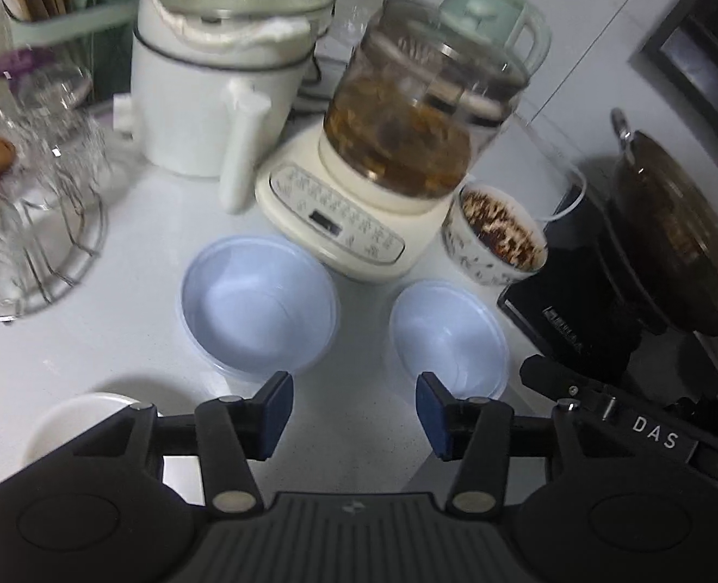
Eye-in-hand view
So how far away from us is the spot at (127,529) in this picture (m)? No need to be exact.

roughly 0.05 meters

Is the spot at (321,479) or the spot at (285,217) the nearer one?

the spot at (321,479)

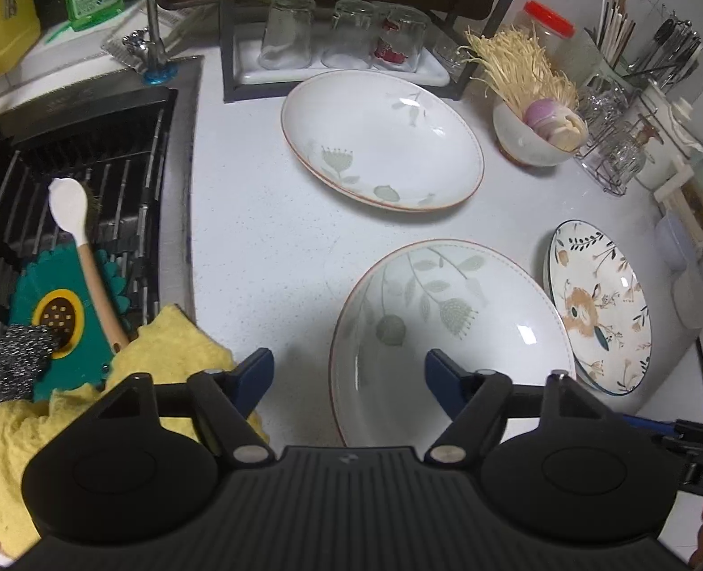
So how far away from us is the spot at (540,321) in this picture (m)? No need to be exact.

roughly 0.23 meters

Is the spot at (489,193) or the spot at (328,344) the nearer one?

the spot at (328,344)

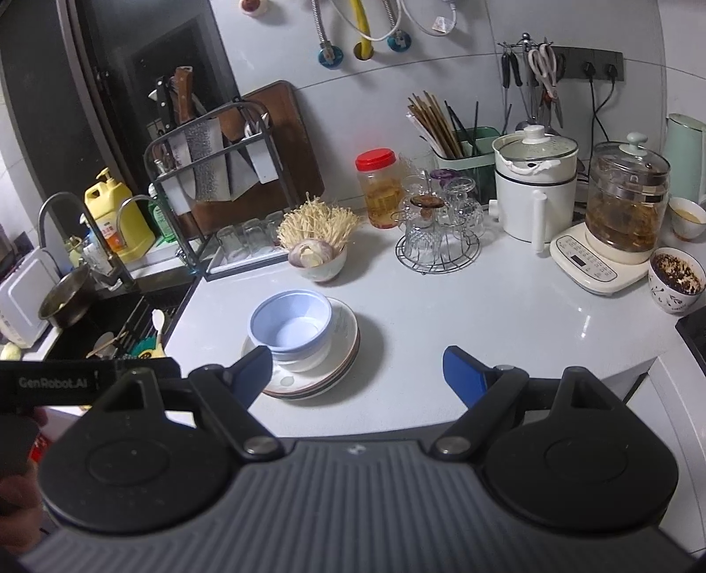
So how far away from us is the spot at (441,129) in this picture (m)? No need to be exact.

roughly 0.64 meters

